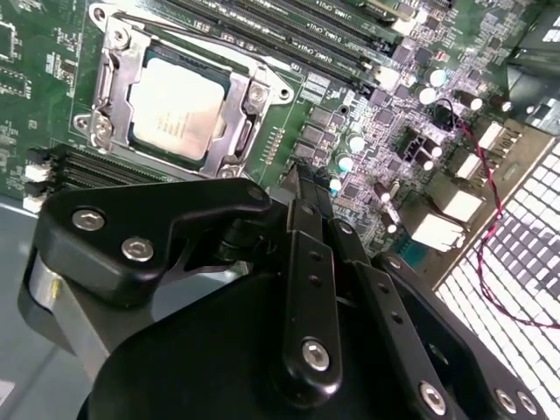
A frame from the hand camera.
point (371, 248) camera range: 22.3 centimetres
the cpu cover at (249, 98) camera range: 17.4 centimetres
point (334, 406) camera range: 6.2 centimetres
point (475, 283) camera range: 16.8 centimetres
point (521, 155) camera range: 16.6 centimetres
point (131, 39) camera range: 16.1 centimetres
